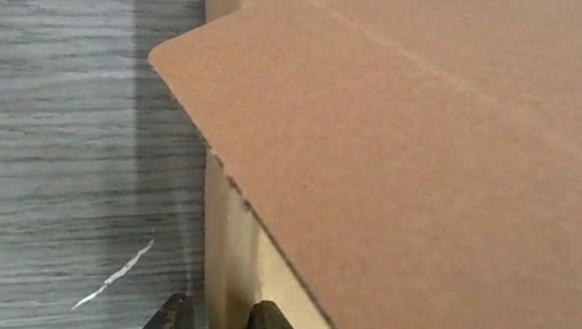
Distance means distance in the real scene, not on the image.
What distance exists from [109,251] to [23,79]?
0.04m

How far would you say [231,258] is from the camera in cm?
12.6

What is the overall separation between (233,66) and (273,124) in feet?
0.07

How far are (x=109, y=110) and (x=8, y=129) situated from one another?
2.2 cm

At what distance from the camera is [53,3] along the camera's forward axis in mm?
118

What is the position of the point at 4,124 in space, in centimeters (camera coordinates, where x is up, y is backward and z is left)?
(0.9, -12.0, 6.1)

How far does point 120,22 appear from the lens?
12.4cm

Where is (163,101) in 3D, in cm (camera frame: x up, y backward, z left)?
(1.4, -13.2, 2.9)

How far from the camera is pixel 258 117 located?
0.263 ft

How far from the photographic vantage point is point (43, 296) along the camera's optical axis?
13.2 cm

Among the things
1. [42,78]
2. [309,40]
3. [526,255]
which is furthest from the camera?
[42,78]

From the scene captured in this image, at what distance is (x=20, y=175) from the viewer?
12.3 cm

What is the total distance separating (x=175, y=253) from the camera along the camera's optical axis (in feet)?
0.47

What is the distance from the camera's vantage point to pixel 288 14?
0.11m

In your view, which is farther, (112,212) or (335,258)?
(112,212)

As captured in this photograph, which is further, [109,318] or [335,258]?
[109,318]

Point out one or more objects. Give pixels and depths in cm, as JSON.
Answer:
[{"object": "upright cardboard wall", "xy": [229, 238], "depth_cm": 12.6}]
